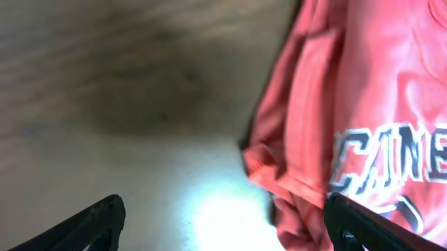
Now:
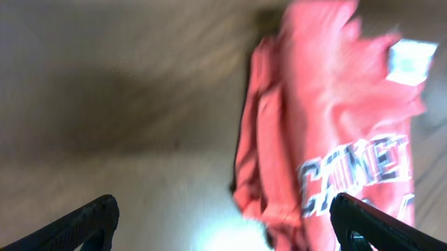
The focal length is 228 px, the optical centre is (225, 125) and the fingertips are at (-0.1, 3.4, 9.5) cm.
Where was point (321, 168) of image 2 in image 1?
[369, 142]
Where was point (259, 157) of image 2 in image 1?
[288, 113]
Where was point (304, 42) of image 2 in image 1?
out of view
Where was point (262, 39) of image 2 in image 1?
out of view
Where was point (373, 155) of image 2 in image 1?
[432, 145]
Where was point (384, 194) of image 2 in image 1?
[431, 196]
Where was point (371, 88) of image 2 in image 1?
out of view
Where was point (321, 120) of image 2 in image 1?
[386, 83]
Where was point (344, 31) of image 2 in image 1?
out of view
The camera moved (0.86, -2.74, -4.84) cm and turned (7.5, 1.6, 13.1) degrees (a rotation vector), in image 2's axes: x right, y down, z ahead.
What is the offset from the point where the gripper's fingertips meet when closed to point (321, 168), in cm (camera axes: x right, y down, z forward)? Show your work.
Match in image 1: (369, 142)
Lens distortion: small
With the camera's turn undone = (369, 142) rotated by (-7.5, -1.6, -13.1) degrees = (365, 139)
Disparity in x = 365 - 321 = 44 px
Pixels from centre = 365 - 225 = 140 px
Depth = (focal length * move right - pixels from centre * move ahead) / disparity = (228 * 0.86 - 140 * (-4.84)) / 44 = (196.08 - (-677.6)) / 44 = 873.68 / 44 = 19.9 cm
Right of the camera = (x - centre x) * depth / focal length = (321 - 225) * 19.9 / 228 = 8.4 cm
Down from the camera = (y - centre y) * depth / focal length = (168 - 125) * 19.9 / 228 = 3.8 cm
From the fingertips = (right, down, depth) - fingertips = (8.4, 3.8, 19.9) - (-0.1, 3.4, 9.5) = (8.5, 0.4, 10.4) cm
Between the fingers? no
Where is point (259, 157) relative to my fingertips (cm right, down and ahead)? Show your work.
Match in image 1: (288, 113)
Lens distortion: small
With the camera's turn undone = (288, 113) rotated by (-7.5, -1.6, -13.1) degrees = (280, 129)
Disparity in y = 129 - 157 = -28 px
Pixels from centre = 129 - 125 = 4 px
Depth = (focal length * move down - pixels from centre * move ahead) / disparity = (228 * (-2.74) - 4 * (-4.84)) / (-28) = (-624.72 - (-19.36)) / (-28) = -605.36 / (-28) = 21.6 cm
Right of the camera = (x - centre x) * depth / focal length = (259 - 225) * 21.6 / 228 = 3.2 cm
Down from the camera = (y - centre y) * depth / focal length = (157 - 125) * 21.6 / 228 = 3.0 cm
From the fingertips = (right, down, depth) - fingertips = (3.2, 3.0, 21.6) - (-0.1, 3.4, 9.5) = (3.3, -0.4, 12.1) cm
Between the fingers? no
